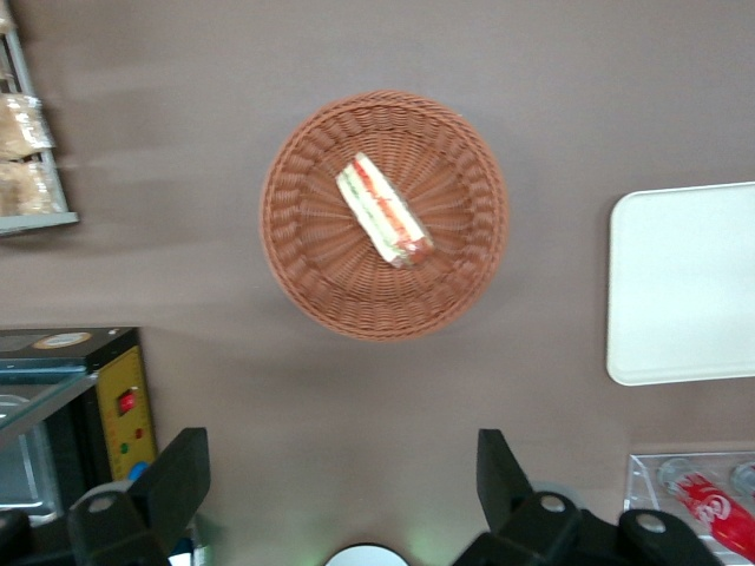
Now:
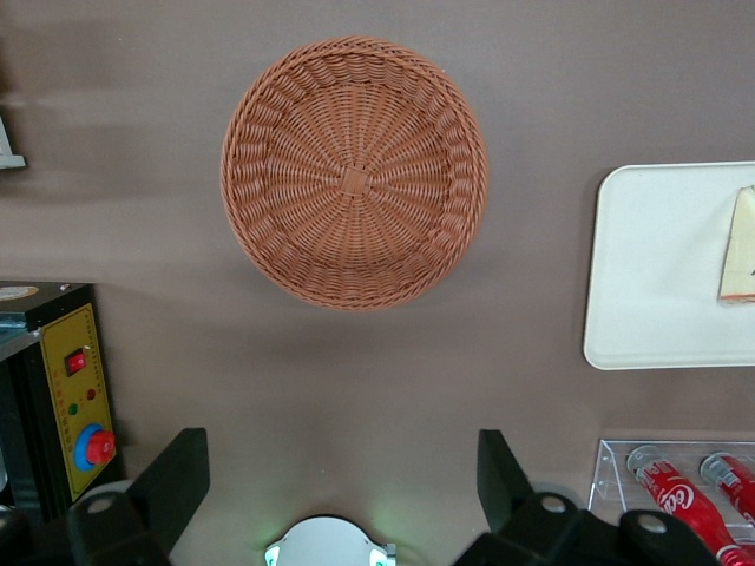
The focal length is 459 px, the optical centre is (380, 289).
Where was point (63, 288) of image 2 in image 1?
[112, 332]
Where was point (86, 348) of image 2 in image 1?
[134, 389]
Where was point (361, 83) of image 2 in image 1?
[385, 130]
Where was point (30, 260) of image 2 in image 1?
[80, 307]
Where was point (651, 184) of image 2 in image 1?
[660, 207]
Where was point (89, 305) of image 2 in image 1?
[136, 348]
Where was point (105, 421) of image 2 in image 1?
[151, 459]
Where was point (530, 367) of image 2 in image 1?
[557, 386]
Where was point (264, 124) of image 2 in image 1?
[298, 172]
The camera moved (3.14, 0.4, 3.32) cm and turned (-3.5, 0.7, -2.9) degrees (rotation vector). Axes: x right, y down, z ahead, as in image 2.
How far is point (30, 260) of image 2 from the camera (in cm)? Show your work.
Match in image 1: (80, 307)
Lens distortion: small
Corrected for the turn = (80, 307) rotated by (3.5, -0.7, 2.9) degrees = (72, 264)
Shift in x = 72 − 30 = 42 px
Pixels from centre = 72 − 380 = -308 px
Depth = (focal length × move right − pixels from centre × move ahead) ÷ shift = (459 × 3.14 − (-308) × 3.32) ÷ 42 = (1441.26 − (-1022.56)) ÷ 42 = 2463.82 ÷ 42 = 58.7 cm
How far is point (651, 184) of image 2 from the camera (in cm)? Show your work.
Match in image 1: (660, 207)
Lens distortion: small
Corrected for the turn = (660, 207) rotated by (3.5, -0.7, 2.9) degrees = (660, 193)
Shift in x = 660 − 651 = 9 px, too small to triangulate
Estimated depth ≈ 54.5 cm
